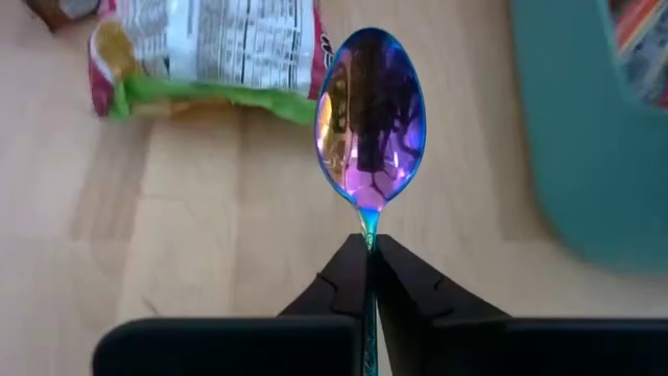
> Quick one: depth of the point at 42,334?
In this image, the depth of the point at 42,334 is roughly 13.6 cm.
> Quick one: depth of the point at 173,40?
In this image, the depth of the point at 173,40 is roughly 13.7 cm.
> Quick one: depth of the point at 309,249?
In this image, the depth of the point at 309,249 is roughly 16.5 cm.
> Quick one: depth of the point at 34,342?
In this image, the depth of the point at 34,342 is roughly 13.5 cm.
